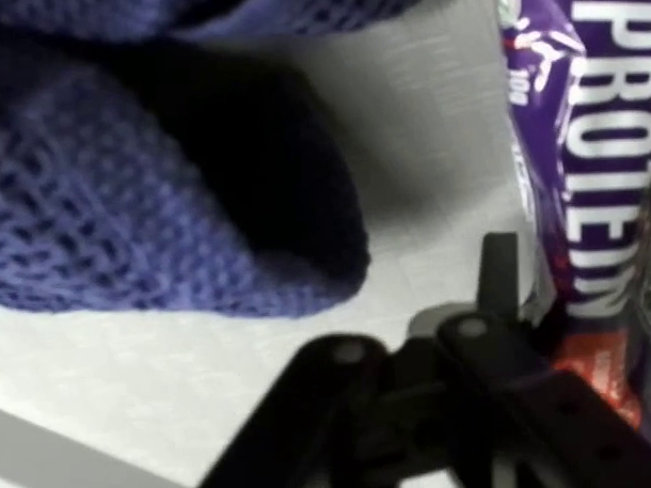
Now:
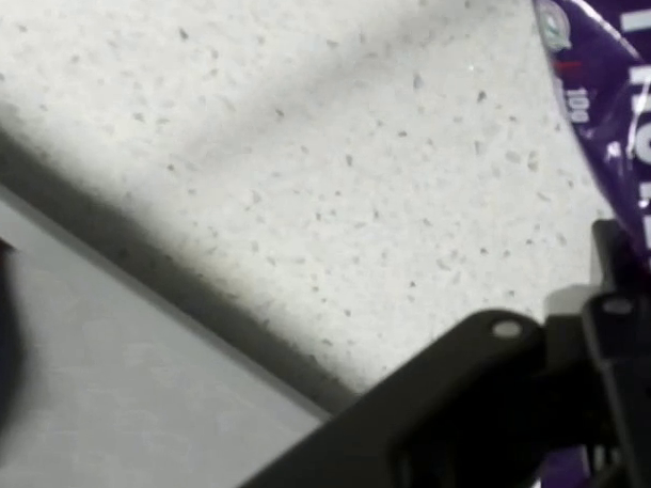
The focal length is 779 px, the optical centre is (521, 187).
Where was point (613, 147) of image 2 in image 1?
moved
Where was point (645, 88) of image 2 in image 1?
moved
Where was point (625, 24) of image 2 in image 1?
moved
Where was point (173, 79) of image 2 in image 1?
out of view
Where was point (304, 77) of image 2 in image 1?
out of view
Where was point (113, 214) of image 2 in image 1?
out of view
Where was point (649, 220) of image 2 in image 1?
moved
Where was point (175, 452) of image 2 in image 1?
out of view
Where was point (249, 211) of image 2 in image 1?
out of view
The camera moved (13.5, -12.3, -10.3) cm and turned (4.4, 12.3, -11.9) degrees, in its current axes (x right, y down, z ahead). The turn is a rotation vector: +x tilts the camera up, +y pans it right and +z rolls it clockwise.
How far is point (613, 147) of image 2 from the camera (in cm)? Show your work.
In image 1: it moved, so can't triangulate
Estimated depth ≈ 12.8 cm
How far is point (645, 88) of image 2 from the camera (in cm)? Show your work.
In image 1: it moved, so can't triangulate
Estimated depth ≈ 12.0 cm
